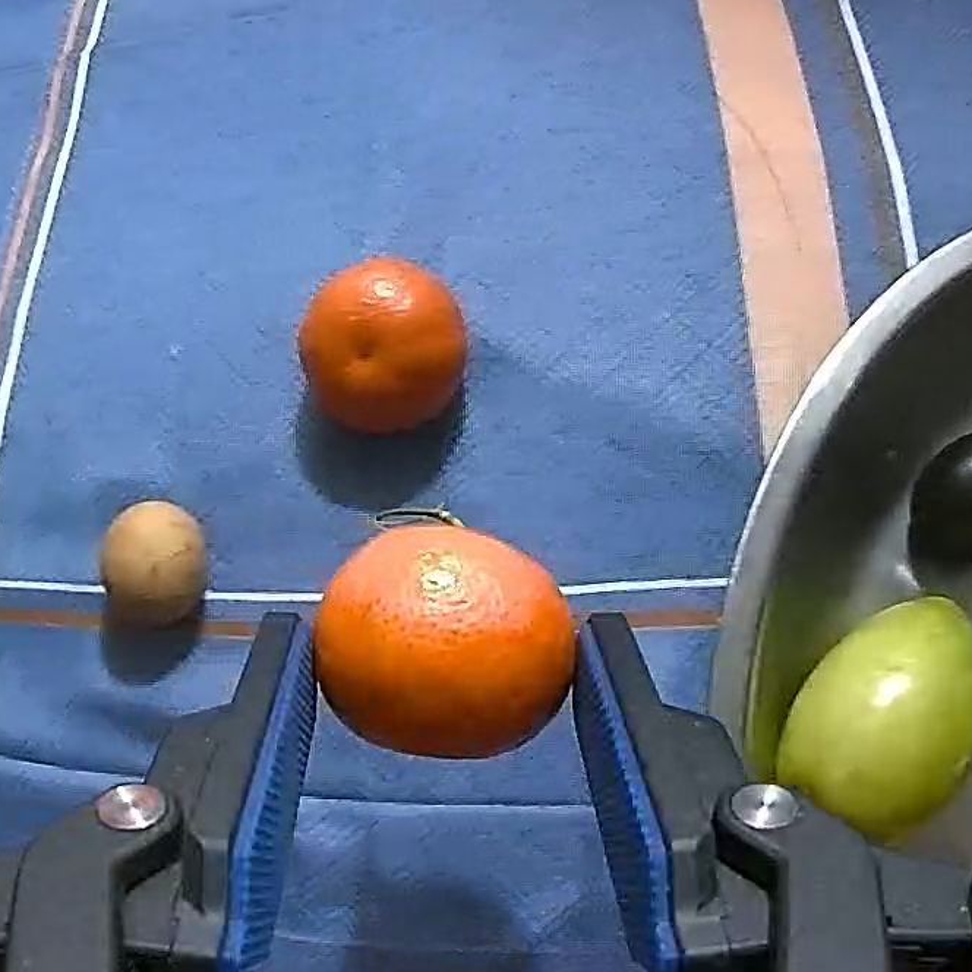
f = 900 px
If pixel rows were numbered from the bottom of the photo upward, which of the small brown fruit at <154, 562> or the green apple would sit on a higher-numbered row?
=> the small brown fruit
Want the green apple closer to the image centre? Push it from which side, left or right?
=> right
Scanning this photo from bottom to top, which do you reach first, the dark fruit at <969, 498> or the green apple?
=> the green apple
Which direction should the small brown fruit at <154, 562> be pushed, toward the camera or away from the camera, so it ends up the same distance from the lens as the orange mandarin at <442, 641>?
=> toward the camera
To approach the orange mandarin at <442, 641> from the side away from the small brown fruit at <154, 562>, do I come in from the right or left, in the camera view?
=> right
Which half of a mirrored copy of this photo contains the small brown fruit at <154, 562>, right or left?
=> right
